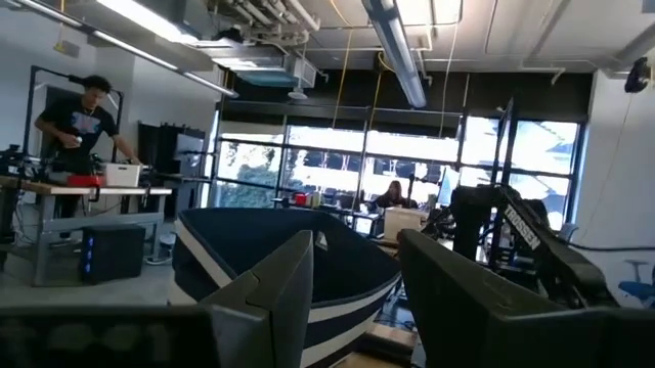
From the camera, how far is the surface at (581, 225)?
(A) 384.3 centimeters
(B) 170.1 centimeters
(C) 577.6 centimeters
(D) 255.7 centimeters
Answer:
A
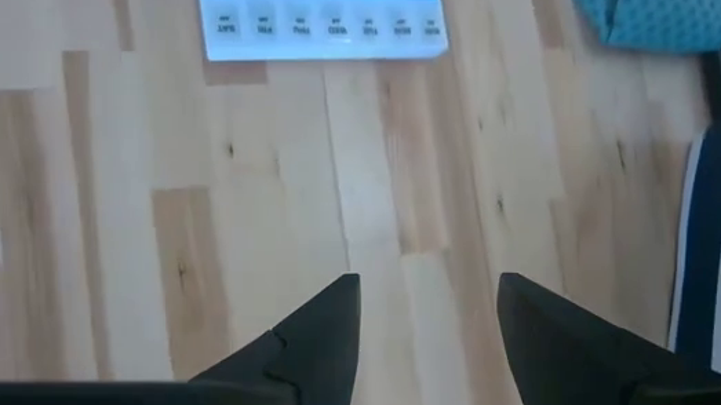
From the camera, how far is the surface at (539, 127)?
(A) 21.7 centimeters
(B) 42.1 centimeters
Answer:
B
